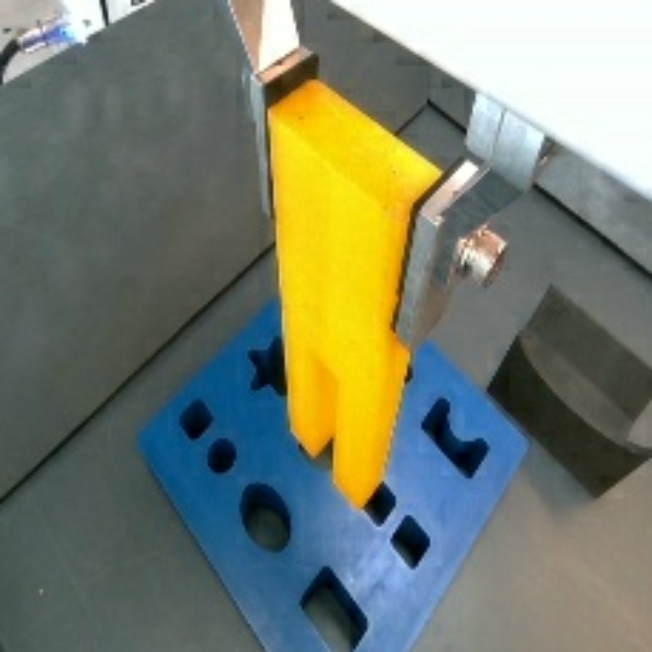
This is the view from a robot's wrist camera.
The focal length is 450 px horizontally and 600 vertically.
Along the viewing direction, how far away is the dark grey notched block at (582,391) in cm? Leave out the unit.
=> 43.8
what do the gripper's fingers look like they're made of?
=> they look like they're mostly metal.
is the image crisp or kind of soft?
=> it's kind of soft and low-res, without much fine detail.
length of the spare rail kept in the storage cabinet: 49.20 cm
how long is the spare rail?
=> 49.20 cm
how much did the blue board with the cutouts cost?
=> can't tell what it cost just from the photo.
